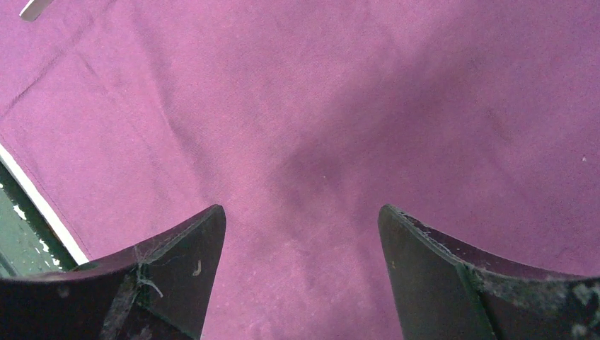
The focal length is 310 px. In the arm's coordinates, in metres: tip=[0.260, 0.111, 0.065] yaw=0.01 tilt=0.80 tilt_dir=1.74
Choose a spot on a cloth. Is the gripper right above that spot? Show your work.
Cloth: pixel (307, 111)
Where the gripper would land: (317, 192)
Gap right in the image ≈ -0.006 m
Gap up in the image ≈ 0.055 m
Image right, in the arm's axes = (cos(yaw), sin(yaw)) = (cos(0.01), sin(0.01)) = (1.000, 0.010)
Image up, in the arm's axes = (-sin(yaw), cos(yaw)) = (-0.010, 1.000)
Move = gap right * image right + gap up * image up = -0.006 * (1.000, 0.010) + 0.055 * (-0.010, 1.000) = (-0.007, 0.055) m
New position = tip + move = (0.260, 0.111) + (-0.007, 0.055) = (0.253, 0.166) m
Length of the move = sqrt((-0.007)^2 + 0.055^2) = 0.055 m
Lined up (within 0.02 m)? 0.055 >= 0.02, so no
